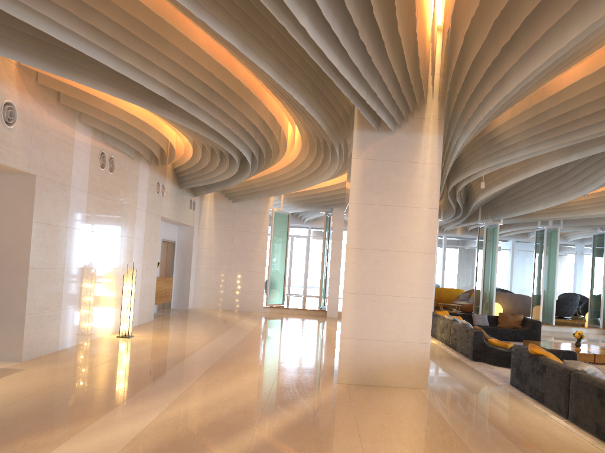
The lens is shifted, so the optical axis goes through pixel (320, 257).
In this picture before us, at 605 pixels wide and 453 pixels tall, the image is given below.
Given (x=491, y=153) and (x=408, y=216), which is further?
(x=491, y=153)

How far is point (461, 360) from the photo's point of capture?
9.88 metres

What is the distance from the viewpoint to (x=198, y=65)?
6.26m

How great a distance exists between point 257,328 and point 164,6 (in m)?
8.72

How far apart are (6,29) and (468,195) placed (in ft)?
41.0

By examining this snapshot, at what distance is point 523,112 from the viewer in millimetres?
7422

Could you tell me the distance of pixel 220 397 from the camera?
6044mm

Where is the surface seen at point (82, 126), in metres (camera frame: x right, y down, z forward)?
(-3.89, -2.13, 8.55)

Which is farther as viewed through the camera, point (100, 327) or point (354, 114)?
point (100, 327)

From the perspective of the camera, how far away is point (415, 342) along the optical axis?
723cm

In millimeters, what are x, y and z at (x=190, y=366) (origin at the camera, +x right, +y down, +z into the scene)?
(-1911, 1617, 7697)

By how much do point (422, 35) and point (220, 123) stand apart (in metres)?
3.32

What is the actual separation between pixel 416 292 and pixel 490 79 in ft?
9.69

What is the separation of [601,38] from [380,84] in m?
2.27

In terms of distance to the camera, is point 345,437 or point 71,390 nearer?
point 345,437

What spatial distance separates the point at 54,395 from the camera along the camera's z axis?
569 cm

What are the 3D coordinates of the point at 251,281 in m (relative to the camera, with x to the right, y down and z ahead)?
(-2.24, 0.80, 17.10)

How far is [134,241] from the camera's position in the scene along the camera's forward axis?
37.1 ft

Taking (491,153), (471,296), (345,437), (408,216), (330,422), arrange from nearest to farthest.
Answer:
(345,437) → (330,422) → (408,216) → (491,153) → (471,296)

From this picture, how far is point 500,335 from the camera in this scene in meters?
13.3

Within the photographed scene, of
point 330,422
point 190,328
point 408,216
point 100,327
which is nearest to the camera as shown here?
point 330,422

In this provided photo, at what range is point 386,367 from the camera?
7.22 meters

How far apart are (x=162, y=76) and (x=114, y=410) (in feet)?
12.2
